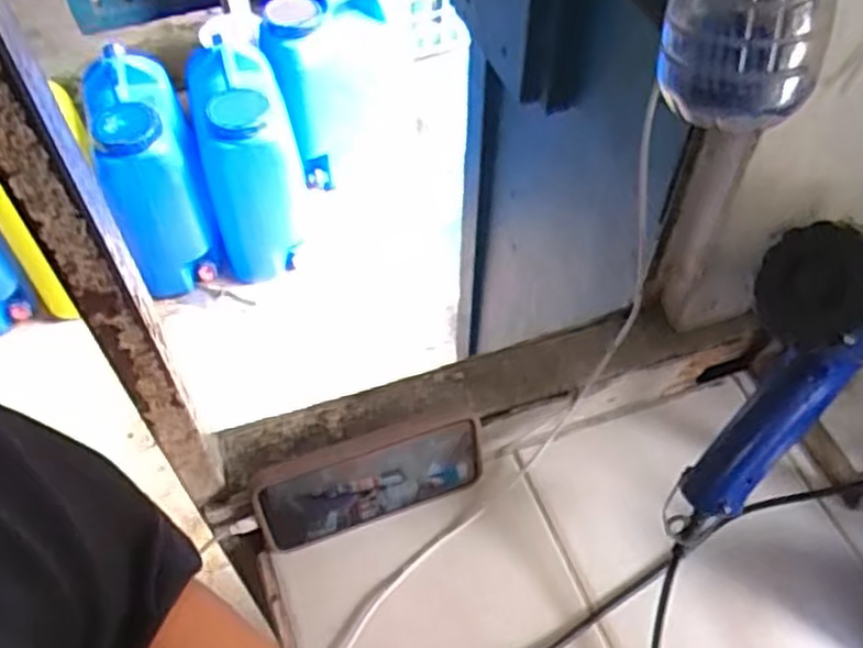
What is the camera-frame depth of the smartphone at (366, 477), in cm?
57.3
